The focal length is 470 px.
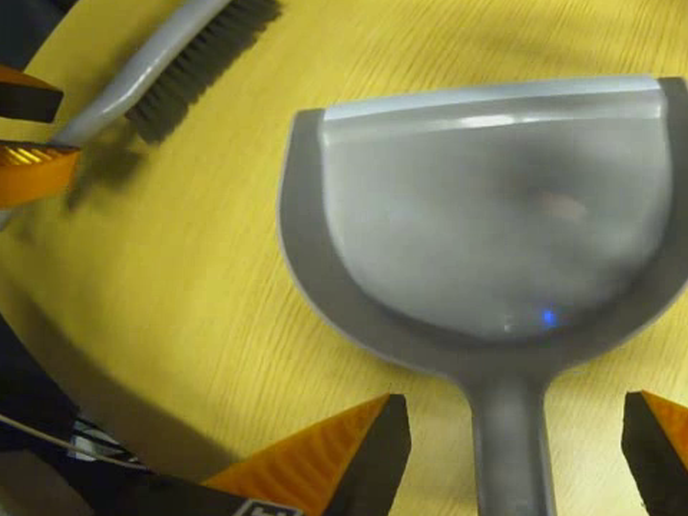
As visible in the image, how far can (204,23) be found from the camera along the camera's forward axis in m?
0.251

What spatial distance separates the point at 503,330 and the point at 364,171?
0.109 metres

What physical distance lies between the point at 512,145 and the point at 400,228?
0.229 ft

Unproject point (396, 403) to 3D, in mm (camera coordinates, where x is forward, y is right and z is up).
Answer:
(150, 15, -56)

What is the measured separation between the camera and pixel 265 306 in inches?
9.63

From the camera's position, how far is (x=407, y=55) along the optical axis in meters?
0.249

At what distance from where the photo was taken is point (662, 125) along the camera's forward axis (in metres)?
0.167

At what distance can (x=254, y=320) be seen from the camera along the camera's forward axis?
24.6 centimetres

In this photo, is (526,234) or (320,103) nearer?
(526,234)

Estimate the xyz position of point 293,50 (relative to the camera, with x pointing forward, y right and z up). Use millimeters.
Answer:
(282, -44, 153)

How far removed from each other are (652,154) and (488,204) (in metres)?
0.084

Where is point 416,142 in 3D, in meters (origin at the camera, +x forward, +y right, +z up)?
(0.216, 0.034, 0.064)

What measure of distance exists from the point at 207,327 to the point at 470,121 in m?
0.192

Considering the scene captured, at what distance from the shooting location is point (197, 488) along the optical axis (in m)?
0.091

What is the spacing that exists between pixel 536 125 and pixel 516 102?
0.64 inches

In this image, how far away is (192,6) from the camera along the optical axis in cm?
24.7

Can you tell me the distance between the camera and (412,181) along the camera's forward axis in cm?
21.6

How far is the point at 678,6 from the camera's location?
0.618ft

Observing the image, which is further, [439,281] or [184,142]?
[184,142]

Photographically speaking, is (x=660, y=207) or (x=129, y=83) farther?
(x=129, y=83)

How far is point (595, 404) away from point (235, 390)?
0.184 metres
